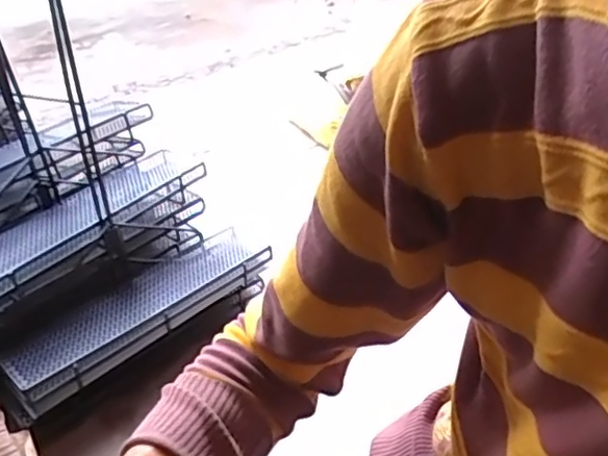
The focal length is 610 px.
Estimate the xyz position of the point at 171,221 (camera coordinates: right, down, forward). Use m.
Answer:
(-0.323, -0.017, 1.504)

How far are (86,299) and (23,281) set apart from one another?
0.543 feet

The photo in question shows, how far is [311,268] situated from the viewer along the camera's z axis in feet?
1.09

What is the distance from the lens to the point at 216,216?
1613 millimetres

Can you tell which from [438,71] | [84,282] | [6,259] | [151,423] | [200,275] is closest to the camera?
[438,71]

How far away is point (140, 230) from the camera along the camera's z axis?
1.43 meters

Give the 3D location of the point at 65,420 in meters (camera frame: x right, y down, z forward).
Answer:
(-0.477, 0.385, 1.243)

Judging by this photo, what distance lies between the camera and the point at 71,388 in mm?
1226

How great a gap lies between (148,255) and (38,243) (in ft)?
0.86

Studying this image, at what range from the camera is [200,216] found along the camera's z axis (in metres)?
1.57

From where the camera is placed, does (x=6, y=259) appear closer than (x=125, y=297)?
Yes

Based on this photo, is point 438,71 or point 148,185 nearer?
point 438,71

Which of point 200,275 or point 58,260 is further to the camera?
point 200,275

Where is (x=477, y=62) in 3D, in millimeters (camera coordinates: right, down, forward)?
(66, -63, 229)

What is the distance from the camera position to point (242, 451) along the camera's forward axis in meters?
0.37

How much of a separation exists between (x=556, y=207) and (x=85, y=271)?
1.27 meters

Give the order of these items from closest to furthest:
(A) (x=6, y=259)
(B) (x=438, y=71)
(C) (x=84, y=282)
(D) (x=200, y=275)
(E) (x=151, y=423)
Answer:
(B) (x=438, y=71) < (E) (x=151, y=423) < (A) (x=6, y=259) < (C) (x=84, y=282) < (D) (x=200, y=275)

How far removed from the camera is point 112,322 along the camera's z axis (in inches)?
51.72

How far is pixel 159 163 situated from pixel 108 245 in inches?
13.11

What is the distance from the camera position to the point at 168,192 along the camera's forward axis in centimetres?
148.3

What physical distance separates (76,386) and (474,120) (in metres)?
1.18

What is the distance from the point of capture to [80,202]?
144.1 centimetres

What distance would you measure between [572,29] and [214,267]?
1.44 meters
